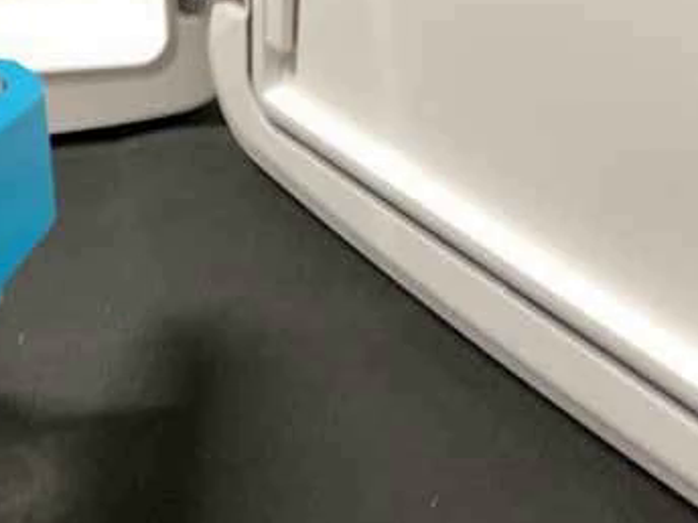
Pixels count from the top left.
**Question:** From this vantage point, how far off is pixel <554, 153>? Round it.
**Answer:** 20 cm

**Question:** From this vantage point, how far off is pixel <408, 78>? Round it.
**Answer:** 23 cm

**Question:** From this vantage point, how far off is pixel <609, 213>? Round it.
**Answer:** 20 cm

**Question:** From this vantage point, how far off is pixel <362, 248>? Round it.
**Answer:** 27 cm

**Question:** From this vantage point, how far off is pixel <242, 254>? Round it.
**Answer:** 27 cm

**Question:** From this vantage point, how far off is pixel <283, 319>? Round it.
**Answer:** 25 cm

